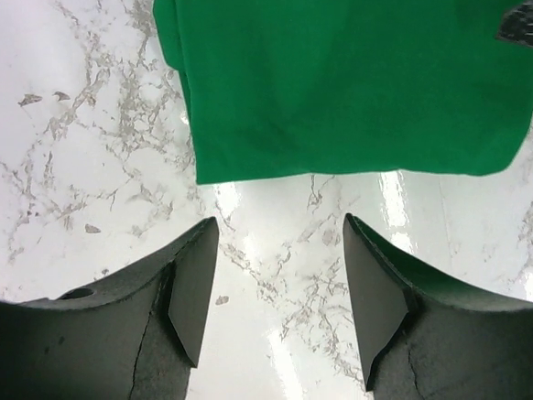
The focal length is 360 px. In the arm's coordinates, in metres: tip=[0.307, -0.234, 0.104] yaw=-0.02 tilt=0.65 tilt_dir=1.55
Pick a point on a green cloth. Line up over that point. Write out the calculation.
Green cloth: pixel (325, 66)
Spot straight below the gripper: (279, 178)
Gap right in the image ≈ 0.026 m
Gap up in the image ≈ 0.070 m
Image right, in the arm's axes = (cos(yaw), sin(yaw)) = (cos(-0.02), sin(-0.02)) = (1.000, -0.020)
Image up, in the arm's axes = (-sin(yaw), cos(yaw)) = (0.020, 1.000)
Move = gap right · image right + gap up · image up = 0.026 · (1.000, -0.020) + 0.070 · (0.020, 1.000) = (0.027, 0.069) m
New position = tip + move = (0.307, -0.234) + (0.027, 0.069) = (0.334, -0.165) m
Distance to move = √(0.027² + 0.069²) = 0.074 m
Lined up before moving (within 0.02 m)? 0.074 ≥ 0.02, so no
